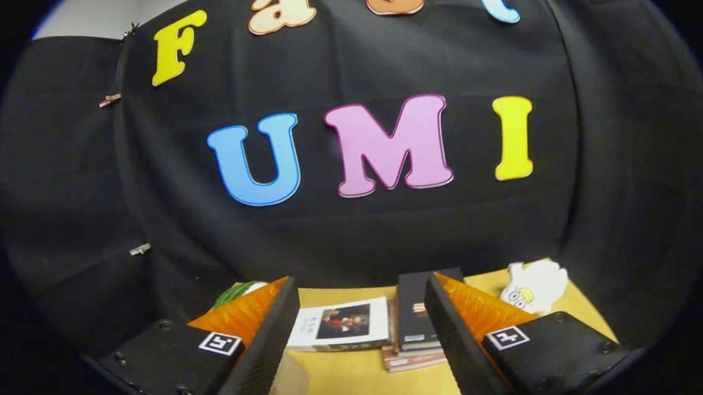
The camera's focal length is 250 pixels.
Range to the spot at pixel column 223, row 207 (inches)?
34.5 in.
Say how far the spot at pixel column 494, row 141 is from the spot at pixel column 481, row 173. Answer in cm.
12.7 cm.
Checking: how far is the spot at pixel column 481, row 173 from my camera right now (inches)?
28.8 in.
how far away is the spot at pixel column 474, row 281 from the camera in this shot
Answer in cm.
70.0 cm.
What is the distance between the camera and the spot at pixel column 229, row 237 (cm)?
91.4 cm.
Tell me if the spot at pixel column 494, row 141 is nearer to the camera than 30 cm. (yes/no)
No.
